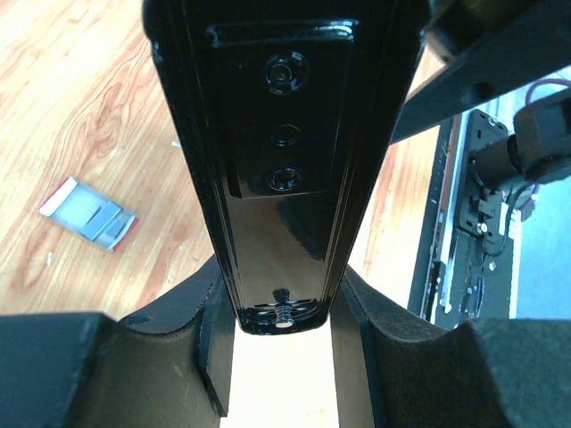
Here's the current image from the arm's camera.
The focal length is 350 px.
Q1. Compute the norm of the vector from the surface at (158, 307) to the surface at (8, 200). Answer in metres.
A1. Measured in 3D, the distance from the surface at (158, 307) to the surface at (8, 200) is 0.292 m.

Q2. Let me know the depth of the surface at (132, 307). Answer in metres.
A2. Looking through the camera, the surface at (132, 307) is about 0.302 m away.

Q3. Nearer to camera: the surface at (70, 128), or the surface at (332, 268)?
A3. Out of the surface at (70, 128) and the surface at (332, 268), closest to the camera is the surface at (332, 268).

Q4. Is the surface at (158, 307) in excess of 0.2 m from the lens? Return a boolean.
A4. False

Q5. How far from the camera would you say the surface at (196, 315) is, in metres?
A5. Along the camera's viewing axis, the surface at (196, 315) is 0.079 m out.

Q6. Let me know the depth of the surface at (189, 251). Answer in metres.
A6. Seen from the camera, the surface at (189, 251) lies at a depth of 0.331 m.

Q7. In this picture, how far from the camera is the surface at (8, 200), in metres?
A7. By my estimate, the surface at (8, 200) is 0.288 m from the camera.

